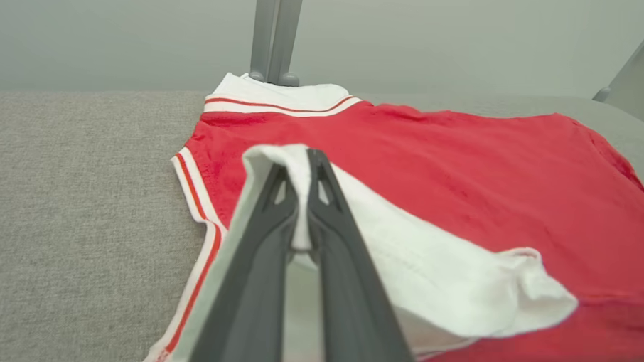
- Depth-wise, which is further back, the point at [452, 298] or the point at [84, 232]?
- The point at [84, 232]
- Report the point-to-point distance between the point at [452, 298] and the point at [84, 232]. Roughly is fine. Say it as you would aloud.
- One hundred eighty-eight millimetres
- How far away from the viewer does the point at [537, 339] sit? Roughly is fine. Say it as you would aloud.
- Two hundred three millimetres
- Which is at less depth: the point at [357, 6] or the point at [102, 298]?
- The point at [102, 298]
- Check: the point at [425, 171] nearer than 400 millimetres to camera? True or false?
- True
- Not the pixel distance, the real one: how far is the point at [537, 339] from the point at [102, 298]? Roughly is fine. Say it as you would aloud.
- Two hundred twenty-seven millimetres
